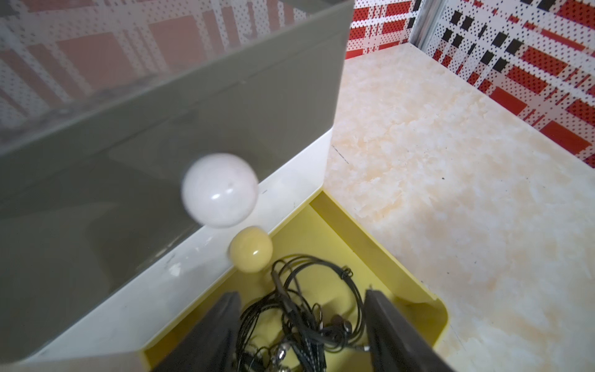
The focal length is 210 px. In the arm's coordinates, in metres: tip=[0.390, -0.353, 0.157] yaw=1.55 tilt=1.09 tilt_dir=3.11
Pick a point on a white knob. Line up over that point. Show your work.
White knob: pixel (220, 182)
Spot straight below the gripper: (297, 323)
Gap right in the picture ≈ -0.030 m
Gap up in the picture ≈ 0.029 m
Picture right, in the arm's axes = (cos(yaw), sin(yaw)) = (cos(1.55), sin(1.55)) = (0.021, 1.000)
Picture up, in the arm's axes = (-sin(yaw), cos(yaw)) = (-1.000, 0.021)
Move = gap right × picture right + gap up × picture up = -0.030 × (0.021, 1.000) + 0.029 × (-1.000, 0.021) = (-0.030, -0.029) m
New position = tip + move = (0.390, -0.353) + (-0.030, -0.029) = (0.360, -0.382) m
Distance to move = √((-0.030)² + (-0.029)²) = 0.042 m
Lined up already (within 0.02 m)? 0.042 ≥ 0.02, so no
